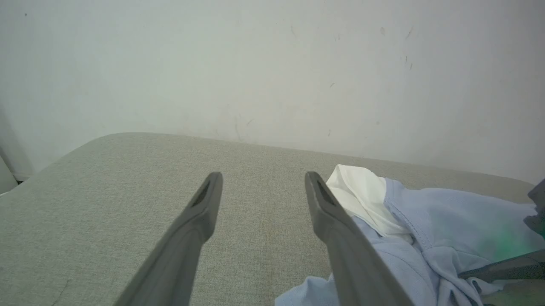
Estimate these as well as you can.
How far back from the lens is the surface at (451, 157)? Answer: 634 millimeters
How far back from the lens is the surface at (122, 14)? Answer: 475 millimeters
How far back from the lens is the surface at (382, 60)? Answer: 507 millimeters
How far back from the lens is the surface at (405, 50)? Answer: 494 millimeters
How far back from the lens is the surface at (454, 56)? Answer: 494 millimeters
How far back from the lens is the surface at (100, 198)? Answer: 266 millimeters
